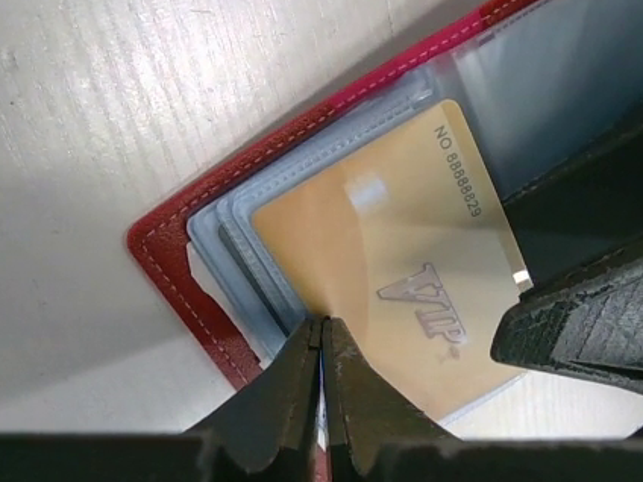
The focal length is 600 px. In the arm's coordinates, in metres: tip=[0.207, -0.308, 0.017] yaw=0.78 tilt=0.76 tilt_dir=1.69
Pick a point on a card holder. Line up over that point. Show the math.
Card holder: at (158, 238)
Spot straight below the gripper: (297, 316)
Gap right in the image ≈ -0.035 m
Gap up in the image ≈ 0.026 m
Image right, in the arm's axes = (cos(yaw), sin(yaw)) = (cos(0.78), sin(0.78)) = (0.711, 0.703)
Image up, in the arm's axes = (-sin(yaw), cos(yaw)) = (-0.703, 0.711)
Move = gap right × image right + gap up × image up = -0.035 × (0.711, 0.703) + 0.026 × (-0.703, 0.711) = (-0.043, -0.006) m
Target = tip + move = (0.207, -0.308) + (-0.043, -0.006) = (0.164, -0.314) m
Distance to move = √((-0.043)² + (-0.006)²) = 0.043 m
Already lined up (within 0.02 m)? 0.043 ≥ 0.02, so no
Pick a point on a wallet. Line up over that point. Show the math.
Wallet: at (393, 93)
Spot straight below the gripper: (297, 316)
Gap right in the image ≈ 0.019 m
Gap up in the image ≈ 0.057 m
Image right, in the arm's axes = (cos(yaw), sin(yaw)) = (cos(0.78), sin(0.78)) = (0.711, 0.703)
Image up, in the arm's axes = (-sin(yaw), cos(yaw)) = (-0.703, 0.711)
Move = gap right × image right + gap up × image up = 0.019 × (0.711, 0.703) + 0.057 × (-0.703, 0.711) = (-0.027, 0.054) m
Target = tip + move = (0.207, -0.308) + (-0.027, 0.054) = (0.180, -0.254) m
Distance to move = √((-0.027)² + 0.054²) = 0.060 m
Already lined up (within 0.02 m)? 0.060 ≥ 0.02, so no
